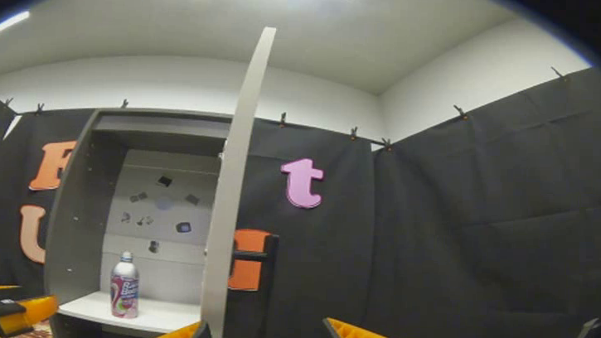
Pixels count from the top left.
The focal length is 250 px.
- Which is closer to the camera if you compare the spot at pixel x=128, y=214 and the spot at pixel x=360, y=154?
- The spot at pixel x=128, y=214
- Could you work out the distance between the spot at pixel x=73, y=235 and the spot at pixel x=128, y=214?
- 29.0 cm
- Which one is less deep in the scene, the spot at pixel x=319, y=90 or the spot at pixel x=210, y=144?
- The spot at pixel x=210, y=144
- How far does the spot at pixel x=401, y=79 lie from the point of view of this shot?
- 190.4 cm
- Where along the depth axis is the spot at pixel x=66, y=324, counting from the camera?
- 26.7 cm
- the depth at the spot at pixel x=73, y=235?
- 41.1 cm
